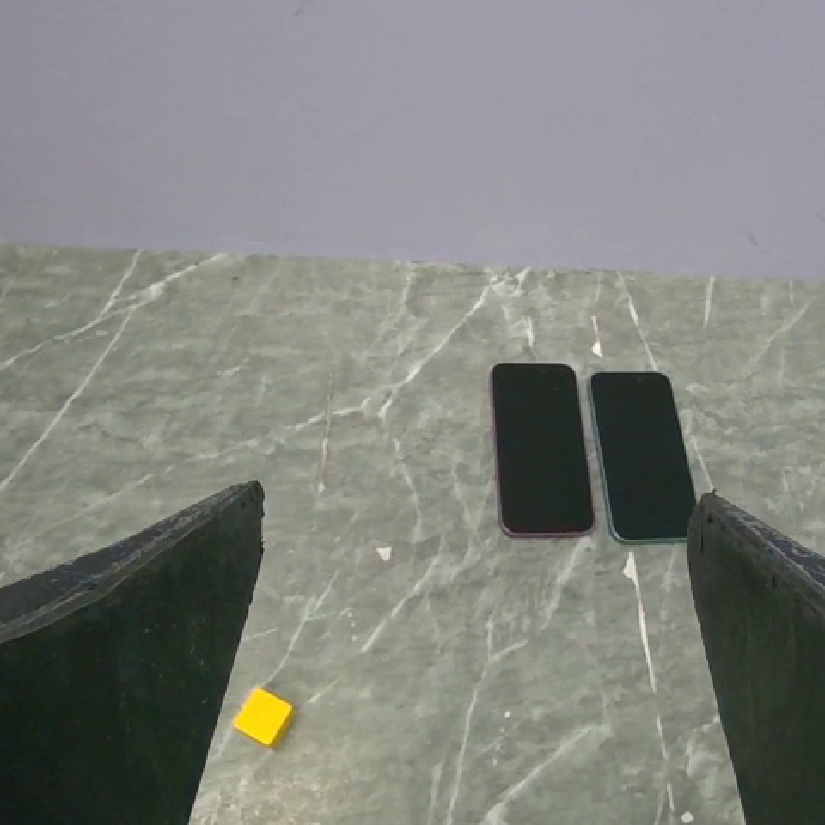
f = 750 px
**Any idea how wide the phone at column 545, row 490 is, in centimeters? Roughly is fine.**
~7 centimeters

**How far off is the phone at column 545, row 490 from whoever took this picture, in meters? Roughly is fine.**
~0.56 meters

